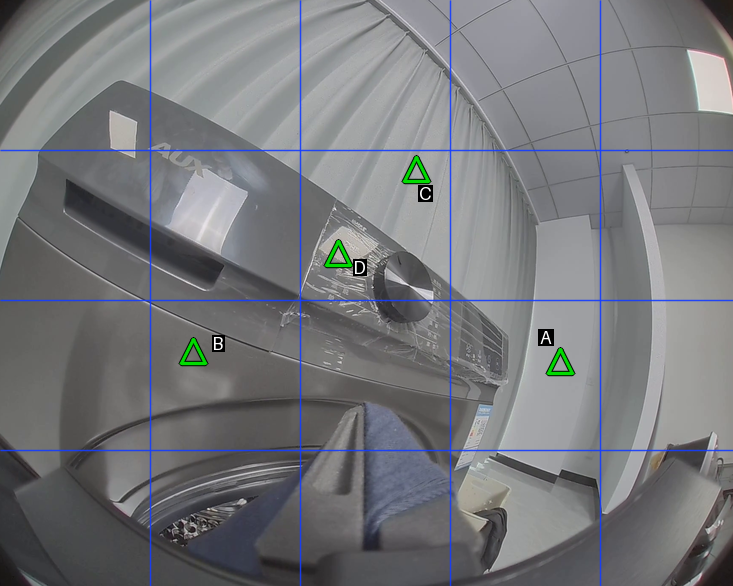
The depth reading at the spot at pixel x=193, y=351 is 105mm.
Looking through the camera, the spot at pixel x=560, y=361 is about 1696mm away.
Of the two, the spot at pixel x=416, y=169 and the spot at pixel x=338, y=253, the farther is the spot at pixel x=416, y=169.
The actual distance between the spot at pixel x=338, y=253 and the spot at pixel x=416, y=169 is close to 1014mm.
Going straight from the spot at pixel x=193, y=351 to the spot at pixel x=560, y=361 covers 2665mm.
